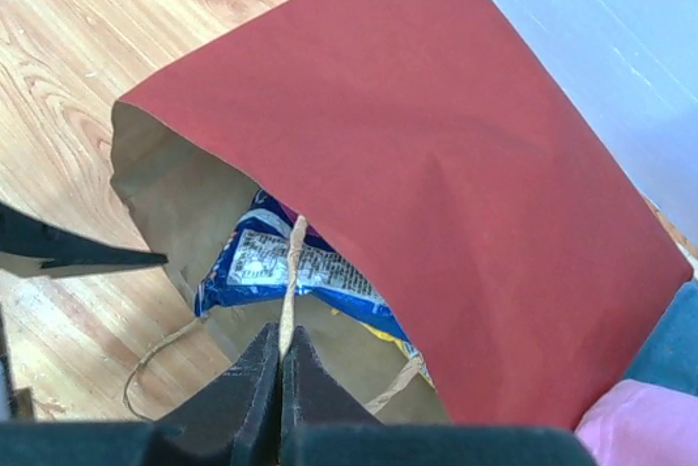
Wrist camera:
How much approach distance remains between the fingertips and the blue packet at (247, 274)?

113 millimeters

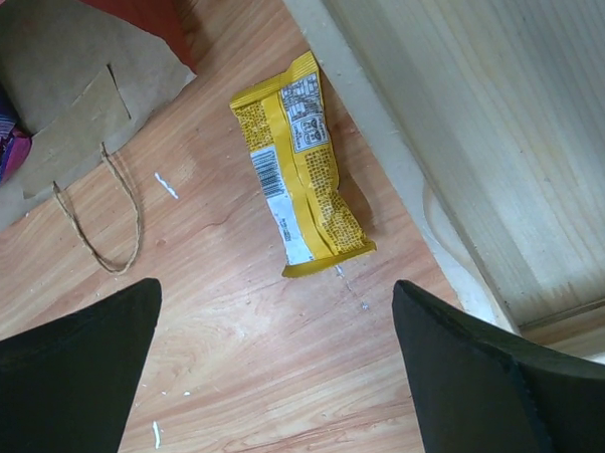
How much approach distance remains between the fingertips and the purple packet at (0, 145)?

178 millimeters

